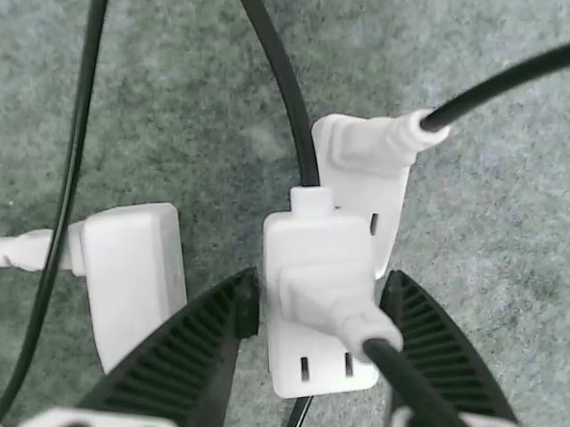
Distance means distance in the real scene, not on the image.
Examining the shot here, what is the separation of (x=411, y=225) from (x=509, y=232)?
39 millimetres

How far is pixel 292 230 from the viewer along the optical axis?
110mm

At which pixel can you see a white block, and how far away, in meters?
(136, 272), 0.117 meters

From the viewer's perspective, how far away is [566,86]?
159 mm

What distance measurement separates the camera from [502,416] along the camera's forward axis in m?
0.075

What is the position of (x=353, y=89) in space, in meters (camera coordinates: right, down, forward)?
(0.024, -0.043, 0.150)

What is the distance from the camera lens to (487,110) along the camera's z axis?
0.157m

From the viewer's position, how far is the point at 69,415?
0.241ft

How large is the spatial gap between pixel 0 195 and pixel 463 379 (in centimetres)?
14.1

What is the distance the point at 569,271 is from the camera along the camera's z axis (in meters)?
0.167

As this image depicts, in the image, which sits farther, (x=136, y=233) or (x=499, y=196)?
(x=499, y=196)

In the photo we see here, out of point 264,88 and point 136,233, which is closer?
point 136,233

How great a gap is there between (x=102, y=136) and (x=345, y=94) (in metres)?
0.082

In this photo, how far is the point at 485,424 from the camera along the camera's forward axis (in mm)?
72

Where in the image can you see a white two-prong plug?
(323, 292)

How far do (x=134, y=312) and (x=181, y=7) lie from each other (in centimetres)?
9.6

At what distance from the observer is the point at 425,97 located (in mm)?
153

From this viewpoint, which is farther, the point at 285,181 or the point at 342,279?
the point at 285,181

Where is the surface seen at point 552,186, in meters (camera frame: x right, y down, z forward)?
(0.101, -0.010, 0.162)
